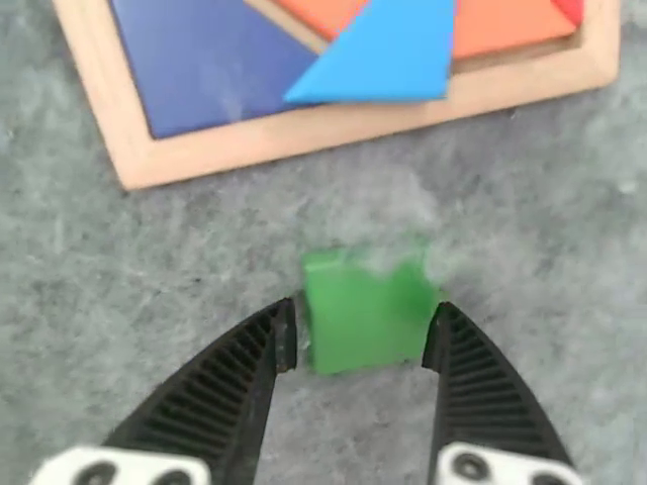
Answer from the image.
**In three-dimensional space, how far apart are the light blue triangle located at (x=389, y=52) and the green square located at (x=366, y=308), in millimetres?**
About 64 mm, straight-line.

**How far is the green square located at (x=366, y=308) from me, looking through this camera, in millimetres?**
Roughly 123 mm.

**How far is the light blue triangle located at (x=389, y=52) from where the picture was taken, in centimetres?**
That's 9.3 cm.

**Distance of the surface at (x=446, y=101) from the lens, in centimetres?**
10.7 cm, roughly.

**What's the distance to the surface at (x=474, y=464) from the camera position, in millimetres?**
The camera is 74 mm from the surface at (x=474, y=464).

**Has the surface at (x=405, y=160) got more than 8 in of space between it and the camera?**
no

